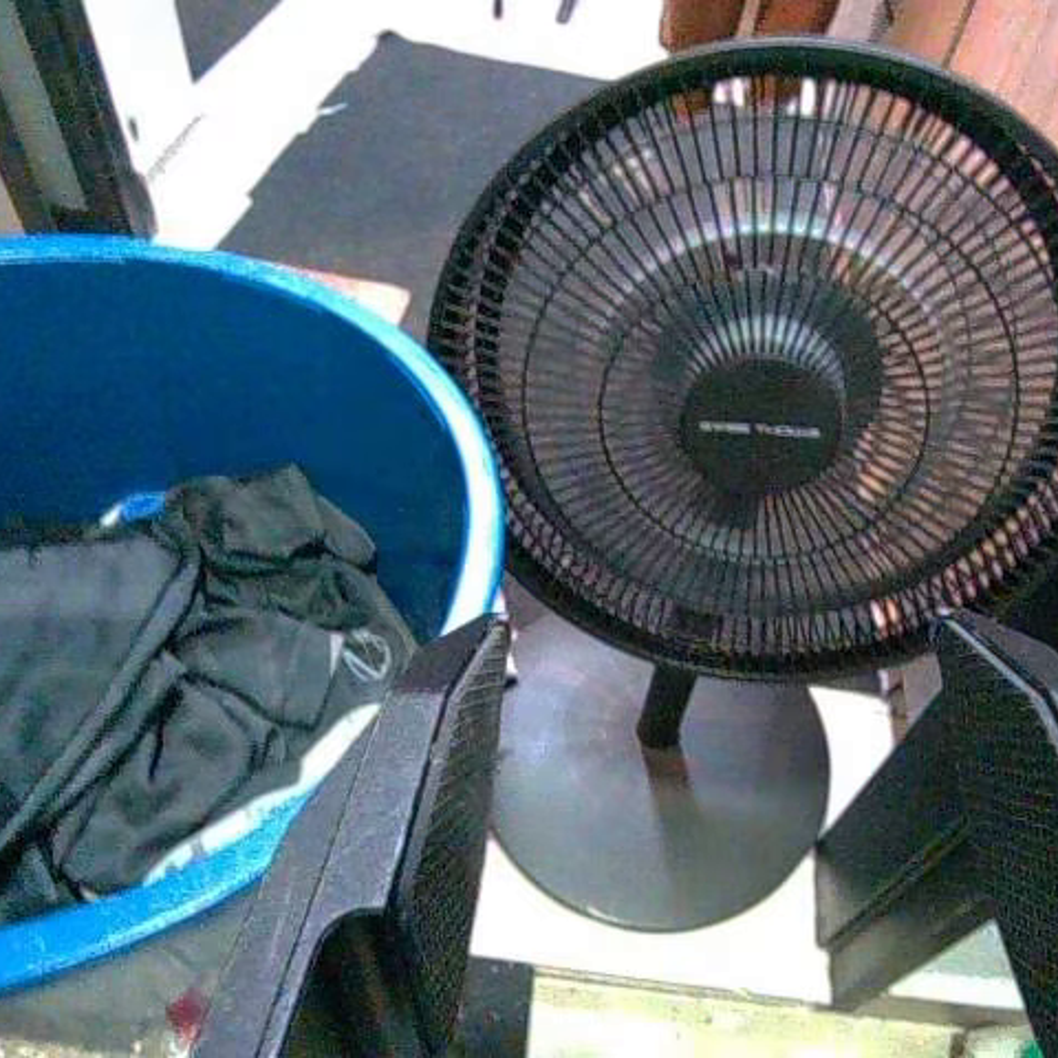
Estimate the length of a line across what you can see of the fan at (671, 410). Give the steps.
Actual size ≈ 33.0 cm
Opposite edges: (460, 233), (926, 624)
Size in the image = √((926 − 460)² + (624 − 233)²) = 608 px
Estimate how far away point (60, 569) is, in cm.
39.8
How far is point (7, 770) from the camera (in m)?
0.33
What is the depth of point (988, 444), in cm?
44.7
